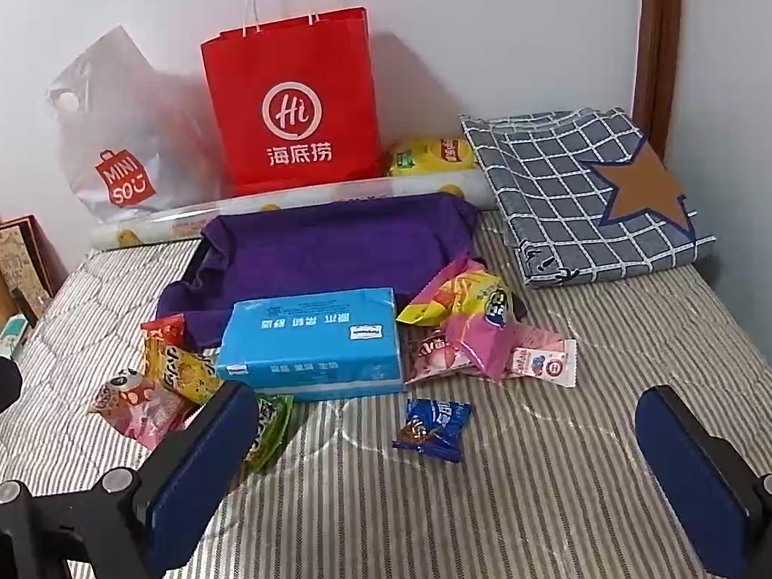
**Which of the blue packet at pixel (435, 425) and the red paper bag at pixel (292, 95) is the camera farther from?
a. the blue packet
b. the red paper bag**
b. the red paper bag

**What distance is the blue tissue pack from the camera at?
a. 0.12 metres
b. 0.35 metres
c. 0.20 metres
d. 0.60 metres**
b. 0.35 metres

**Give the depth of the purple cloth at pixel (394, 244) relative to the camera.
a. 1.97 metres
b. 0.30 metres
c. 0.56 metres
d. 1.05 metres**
c. 0.56 metres

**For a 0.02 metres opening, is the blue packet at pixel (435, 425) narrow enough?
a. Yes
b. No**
b. No

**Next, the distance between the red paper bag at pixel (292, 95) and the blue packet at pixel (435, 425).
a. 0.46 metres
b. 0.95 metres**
a. 0.46 metres

